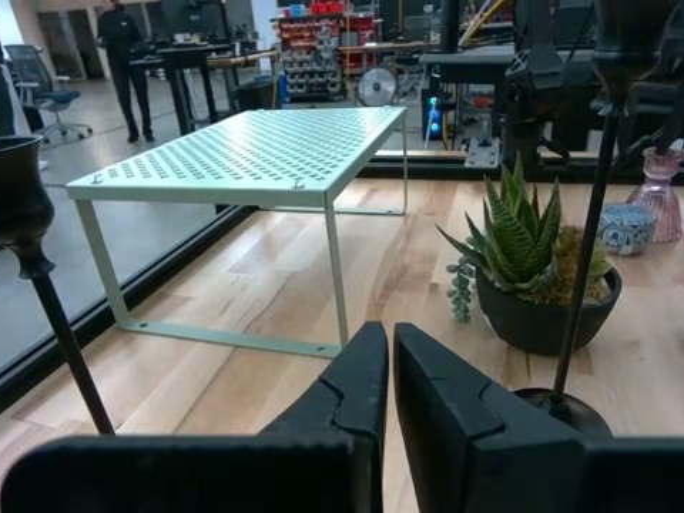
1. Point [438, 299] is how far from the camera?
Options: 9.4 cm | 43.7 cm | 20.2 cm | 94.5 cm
43.7 cm
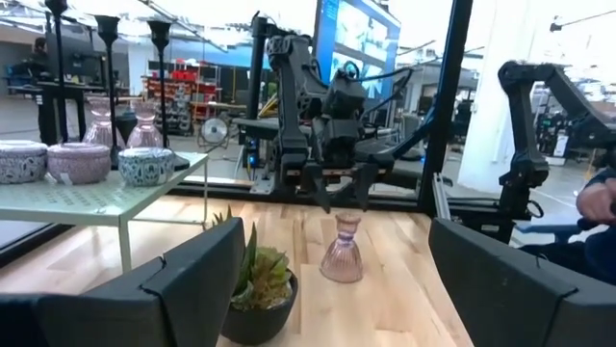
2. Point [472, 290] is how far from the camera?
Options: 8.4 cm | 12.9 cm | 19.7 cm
8.4 cm
